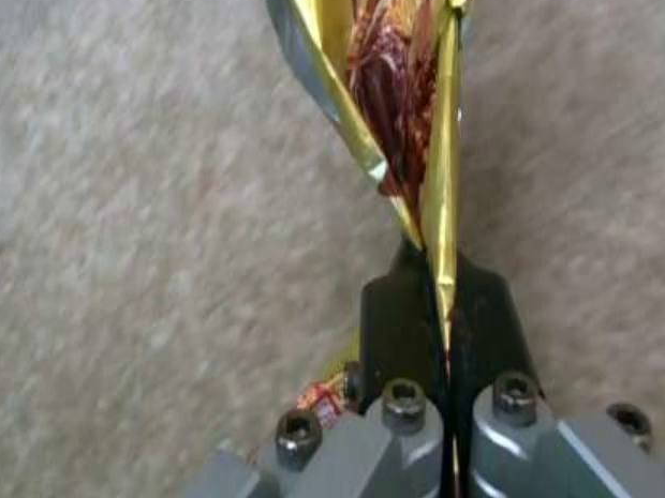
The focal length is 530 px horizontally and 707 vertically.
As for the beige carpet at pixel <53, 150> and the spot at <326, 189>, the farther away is the beige carpet at pixel <53, 150>.
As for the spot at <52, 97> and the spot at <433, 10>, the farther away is the spot at <52, 97>.
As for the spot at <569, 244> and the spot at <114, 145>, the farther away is the spot at <114, 145>.
